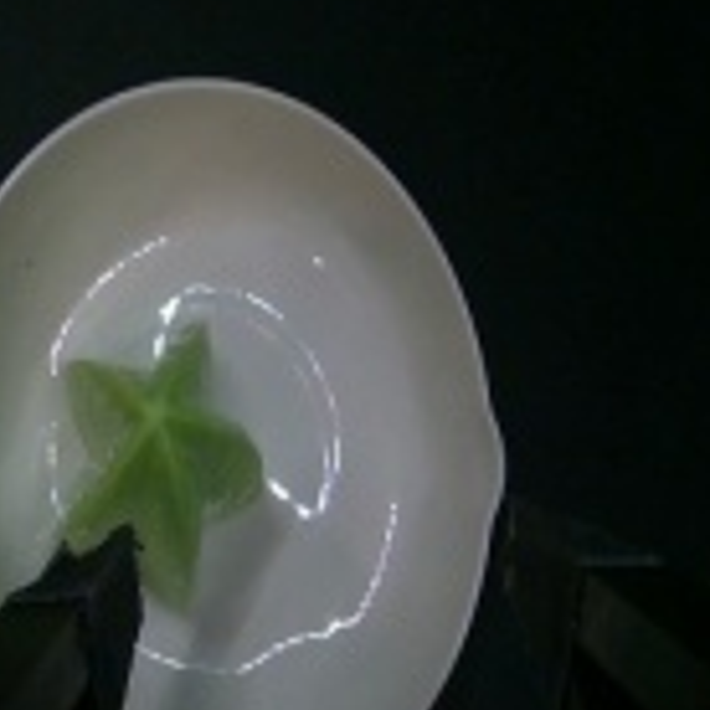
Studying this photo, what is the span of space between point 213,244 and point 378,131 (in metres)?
0.049

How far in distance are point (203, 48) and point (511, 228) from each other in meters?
0.084

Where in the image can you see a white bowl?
(398, 373)

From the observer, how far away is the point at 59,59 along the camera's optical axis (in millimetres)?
189

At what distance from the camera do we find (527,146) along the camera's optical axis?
0.719 ft

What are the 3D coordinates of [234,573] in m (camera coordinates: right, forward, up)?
(-0.027, 0.175, -0.036)

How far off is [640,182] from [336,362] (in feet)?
0.312

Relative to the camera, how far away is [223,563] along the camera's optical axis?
17.5cm

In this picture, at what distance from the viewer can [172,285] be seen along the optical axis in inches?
7.18

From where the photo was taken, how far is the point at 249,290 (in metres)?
0.187

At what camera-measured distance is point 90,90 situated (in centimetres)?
18.9

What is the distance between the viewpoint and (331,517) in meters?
0.182

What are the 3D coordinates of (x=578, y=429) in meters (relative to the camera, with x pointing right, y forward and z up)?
(0.056, 0.207, -0.014)

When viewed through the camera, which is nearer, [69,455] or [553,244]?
[69,455]

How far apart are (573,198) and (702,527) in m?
0.072

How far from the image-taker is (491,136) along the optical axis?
0.217 metres

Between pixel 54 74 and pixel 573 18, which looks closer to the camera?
pixel 54 74
